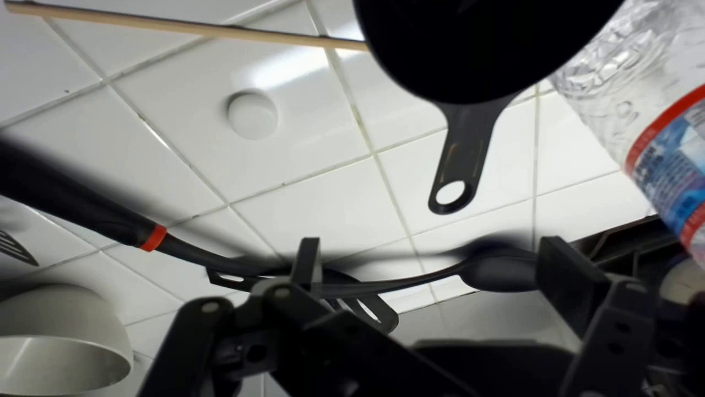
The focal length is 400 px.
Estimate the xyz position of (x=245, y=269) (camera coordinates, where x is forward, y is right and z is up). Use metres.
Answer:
(0.326, -0.089, -0.055)

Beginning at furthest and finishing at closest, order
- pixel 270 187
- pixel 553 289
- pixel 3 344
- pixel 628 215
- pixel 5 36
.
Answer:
pixel 628 215 → pixel 3 344 → pixel 270 187 → pixel 5 36 → pixel 553 289

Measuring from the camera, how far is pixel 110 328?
0.328 metres

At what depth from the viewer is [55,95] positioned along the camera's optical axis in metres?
0.210

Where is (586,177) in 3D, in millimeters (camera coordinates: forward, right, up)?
(328, 187, 20)

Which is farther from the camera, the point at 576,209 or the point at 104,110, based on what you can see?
the point at 576,209

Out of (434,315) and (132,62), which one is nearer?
(132,62)

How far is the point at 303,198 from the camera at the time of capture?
0.299 m

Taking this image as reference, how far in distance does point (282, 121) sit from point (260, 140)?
0.068 feet

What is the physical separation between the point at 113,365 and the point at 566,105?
0.428m

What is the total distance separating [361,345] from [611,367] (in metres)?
0.049

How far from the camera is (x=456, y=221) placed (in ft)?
1.148

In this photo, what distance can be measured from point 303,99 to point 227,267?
152 mm

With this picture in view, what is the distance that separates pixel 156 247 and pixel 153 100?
0.106 meters

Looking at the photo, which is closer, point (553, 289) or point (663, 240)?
point (553, 289)

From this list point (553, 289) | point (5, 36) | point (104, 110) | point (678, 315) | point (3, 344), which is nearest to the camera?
point (678, 315)

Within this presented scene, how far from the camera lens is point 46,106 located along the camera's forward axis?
0.214 metres

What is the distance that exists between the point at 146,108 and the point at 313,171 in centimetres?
10.7

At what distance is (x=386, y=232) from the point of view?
13.74 inches

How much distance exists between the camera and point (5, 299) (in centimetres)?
34.2

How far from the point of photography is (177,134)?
23.9 centimetres

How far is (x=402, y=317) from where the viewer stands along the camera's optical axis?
48.6 cm

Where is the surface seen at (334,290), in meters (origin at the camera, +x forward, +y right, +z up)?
(0.352, -0.019, -0.078)
